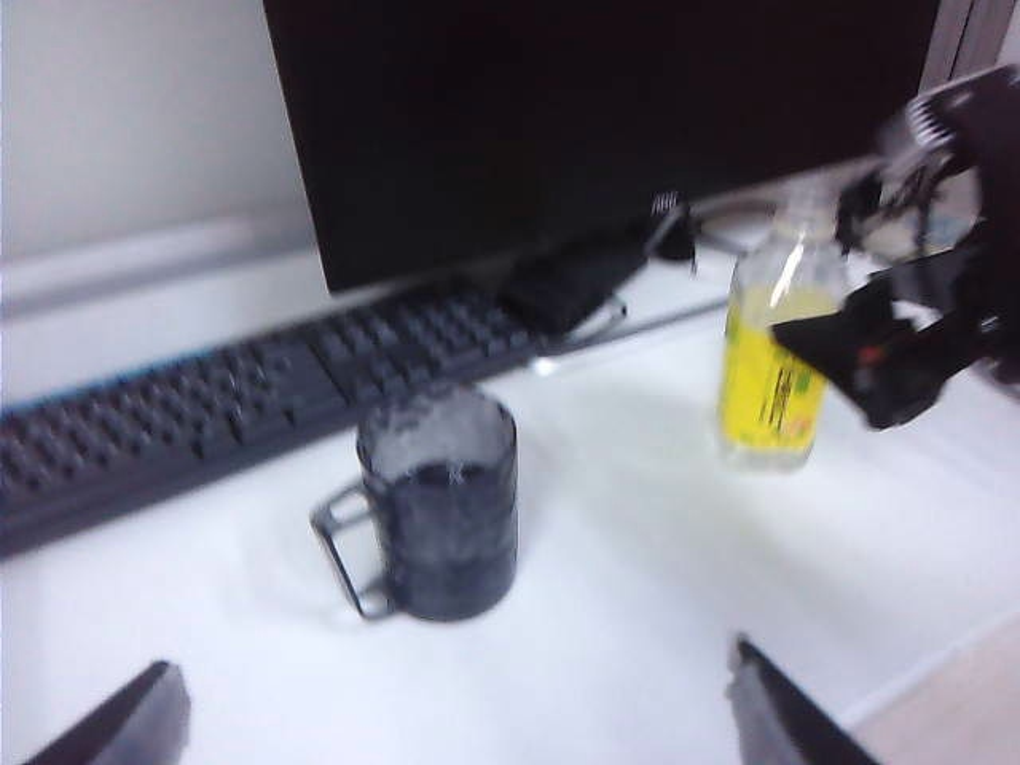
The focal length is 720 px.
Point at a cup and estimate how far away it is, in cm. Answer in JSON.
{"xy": [440, 501], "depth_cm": 32.1}
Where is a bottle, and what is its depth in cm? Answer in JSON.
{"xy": [776, 359], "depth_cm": 39.6}
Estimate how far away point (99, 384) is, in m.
0.51
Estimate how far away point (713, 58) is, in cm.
50.9
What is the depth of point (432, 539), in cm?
33.6
